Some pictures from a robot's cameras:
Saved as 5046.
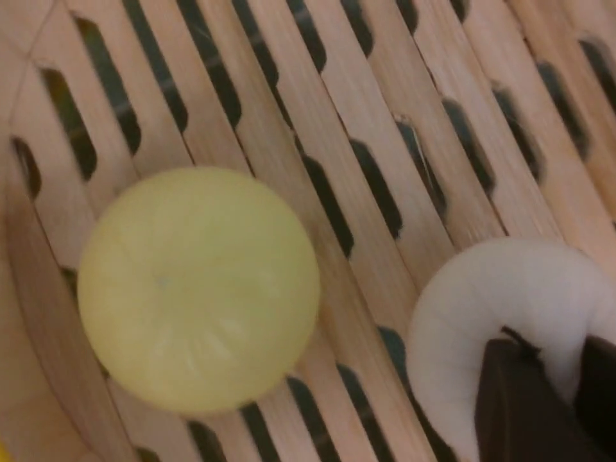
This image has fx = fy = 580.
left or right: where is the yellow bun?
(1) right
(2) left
(2)

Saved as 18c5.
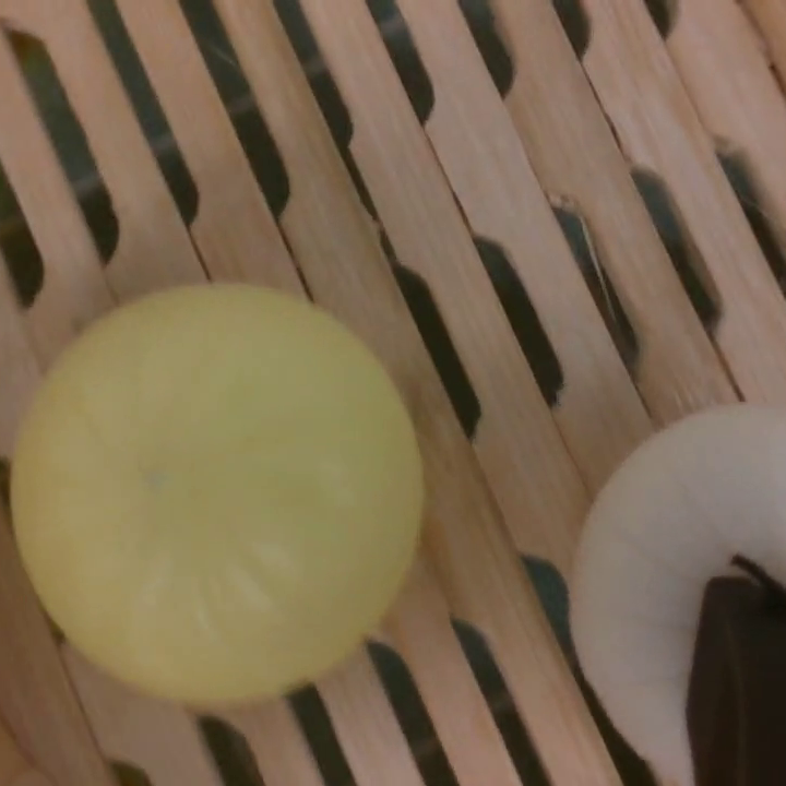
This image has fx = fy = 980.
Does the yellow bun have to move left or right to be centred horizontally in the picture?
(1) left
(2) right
(2)

